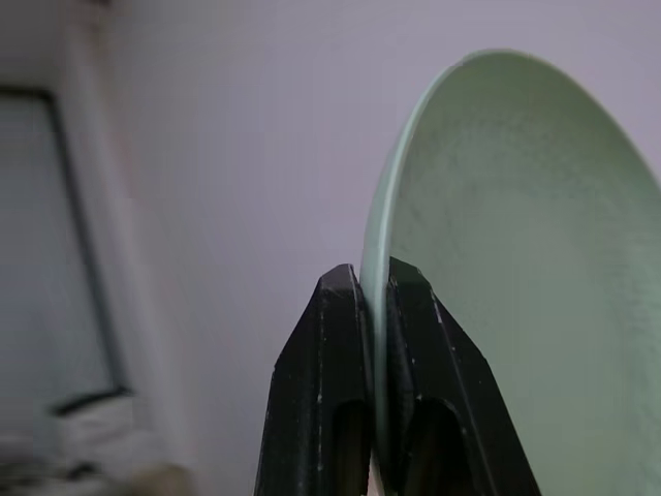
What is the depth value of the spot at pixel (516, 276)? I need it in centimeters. 14.6 centimeters
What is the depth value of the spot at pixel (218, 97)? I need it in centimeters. 88.0 centimeters
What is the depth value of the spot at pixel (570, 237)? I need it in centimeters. 16.8 centimeters
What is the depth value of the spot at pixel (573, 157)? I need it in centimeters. 16.5 centimeters
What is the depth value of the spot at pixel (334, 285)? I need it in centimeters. 7.7 centimeters
